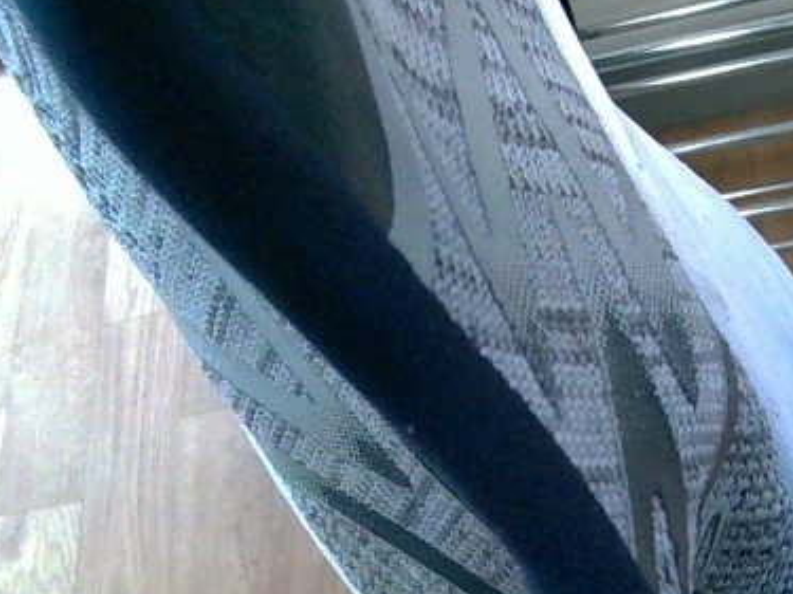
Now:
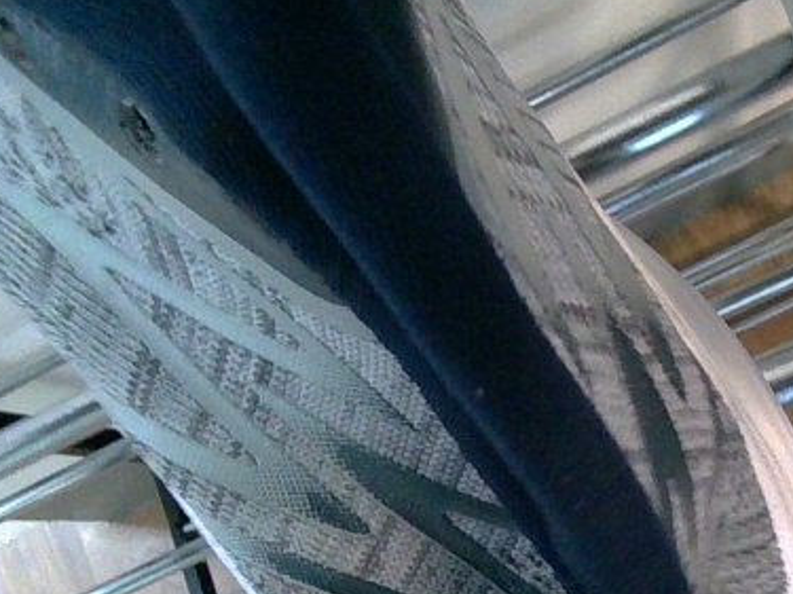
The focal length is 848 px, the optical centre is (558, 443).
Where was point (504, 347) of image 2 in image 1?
moved
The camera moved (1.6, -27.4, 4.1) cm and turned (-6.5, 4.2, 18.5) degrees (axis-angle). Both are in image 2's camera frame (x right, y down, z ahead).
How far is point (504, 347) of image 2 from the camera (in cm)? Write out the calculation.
In image 1: it moved, so can't triangulate
Depth ≈ 7.5 cm
